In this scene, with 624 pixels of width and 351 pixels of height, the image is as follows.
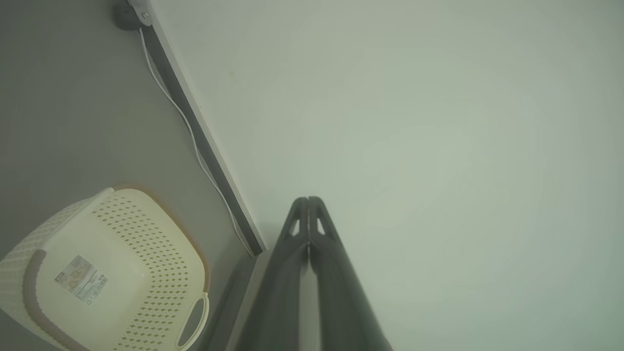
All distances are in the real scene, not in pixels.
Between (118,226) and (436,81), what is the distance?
2.501ft

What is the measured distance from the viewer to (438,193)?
0.74 metres

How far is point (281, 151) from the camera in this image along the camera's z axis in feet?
2.47

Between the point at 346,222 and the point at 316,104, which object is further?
the point at 346,222

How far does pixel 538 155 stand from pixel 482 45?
14.11 inches

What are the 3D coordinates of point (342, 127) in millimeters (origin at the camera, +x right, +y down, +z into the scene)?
(88, -120, 682)

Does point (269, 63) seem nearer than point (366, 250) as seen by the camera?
Yes

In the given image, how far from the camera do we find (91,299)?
40.3 centimetres

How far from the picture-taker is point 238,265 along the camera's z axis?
0.87 metres

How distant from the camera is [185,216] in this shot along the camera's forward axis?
26.40 inches

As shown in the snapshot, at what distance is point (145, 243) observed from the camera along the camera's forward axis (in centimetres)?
47.0

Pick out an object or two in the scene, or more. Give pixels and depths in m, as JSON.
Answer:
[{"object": "basket", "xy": [146, 229], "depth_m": 0.452}]

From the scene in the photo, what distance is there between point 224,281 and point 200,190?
309 mm

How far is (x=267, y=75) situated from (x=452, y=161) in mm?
575

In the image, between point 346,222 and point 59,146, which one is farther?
point 346,222

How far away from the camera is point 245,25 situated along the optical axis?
584 millimetres

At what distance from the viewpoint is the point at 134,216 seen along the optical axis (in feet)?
1.41

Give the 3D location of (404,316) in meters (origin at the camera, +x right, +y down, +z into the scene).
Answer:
(0.422, 0.665, 1.074)
